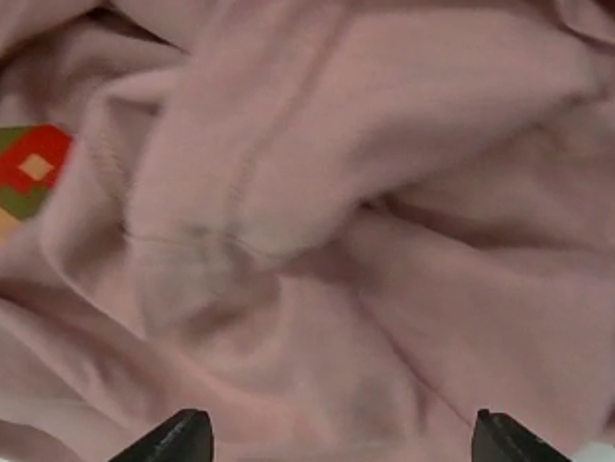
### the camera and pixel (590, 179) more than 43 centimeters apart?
Nope

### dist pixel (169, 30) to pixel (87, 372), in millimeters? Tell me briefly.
The segment joining pixel (169, 30) and pixel (87, 372) has a length of 104 millimeters.

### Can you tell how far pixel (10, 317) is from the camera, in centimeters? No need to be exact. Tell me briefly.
From where the picture was taken, pixel (10, 317) is about 20 centimeters away.

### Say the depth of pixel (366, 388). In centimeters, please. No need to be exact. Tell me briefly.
In this image, the depth of pixel (366, 388) is roughly 20 centimeters.

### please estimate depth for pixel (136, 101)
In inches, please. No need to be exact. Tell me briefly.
From the viewpoint of this photo, pixel (136, 101) is 7 inches away.

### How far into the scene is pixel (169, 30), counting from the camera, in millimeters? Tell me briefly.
From the viewpoint of this photo, pixel (169, 30) is 240 millimeters away.

